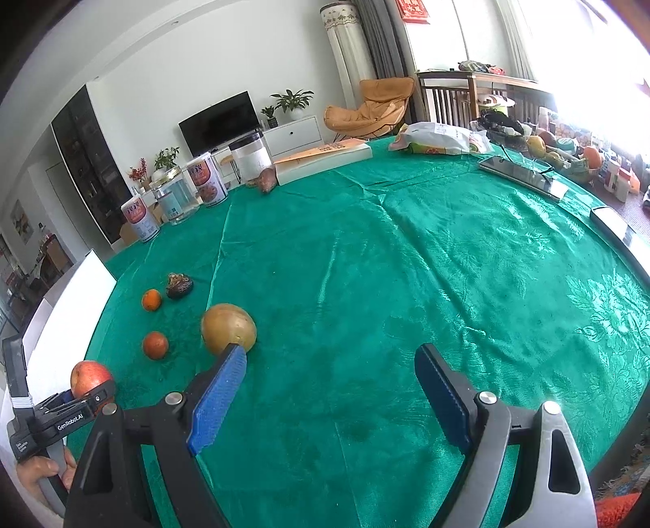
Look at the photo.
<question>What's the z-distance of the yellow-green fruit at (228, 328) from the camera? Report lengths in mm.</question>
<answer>approximately 180 mm</answer>
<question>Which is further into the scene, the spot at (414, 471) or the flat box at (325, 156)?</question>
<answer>the flat box at (325, 156)</answer>
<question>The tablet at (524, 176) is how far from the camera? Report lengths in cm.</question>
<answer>approximately 28.9 cm</answer>
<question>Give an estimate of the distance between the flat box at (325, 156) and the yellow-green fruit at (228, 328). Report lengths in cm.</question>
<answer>approximately 41.0 cm</answer>
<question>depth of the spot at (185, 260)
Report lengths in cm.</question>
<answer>approximately 36.6 cm</answer>
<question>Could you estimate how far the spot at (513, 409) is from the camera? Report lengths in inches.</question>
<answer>approximately 2.4 in</answer>
